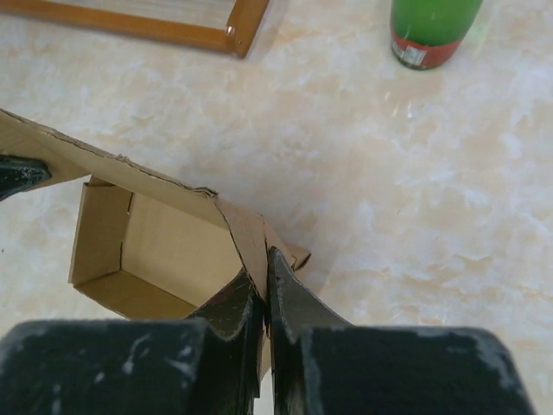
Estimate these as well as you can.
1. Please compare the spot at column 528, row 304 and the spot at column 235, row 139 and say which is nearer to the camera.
The spot at column 528, row 304.
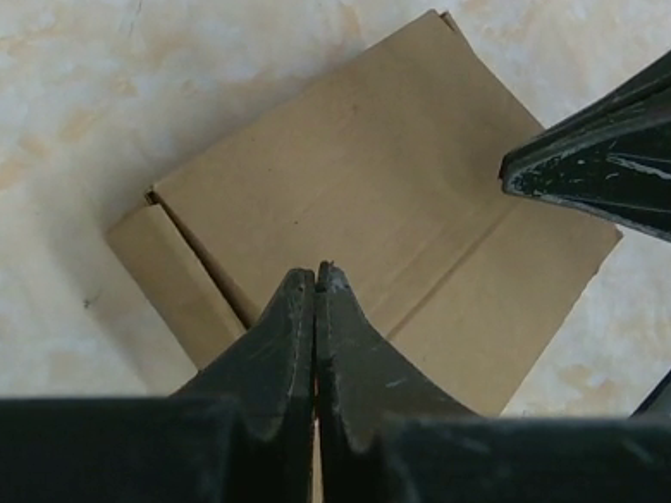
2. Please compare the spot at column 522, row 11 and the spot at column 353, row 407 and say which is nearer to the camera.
The spot at column 353, row 407.
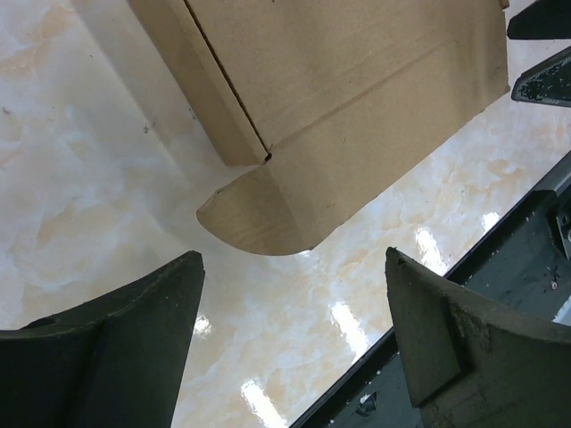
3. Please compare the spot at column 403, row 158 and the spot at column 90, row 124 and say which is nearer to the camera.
The spot at column 90, row 124.
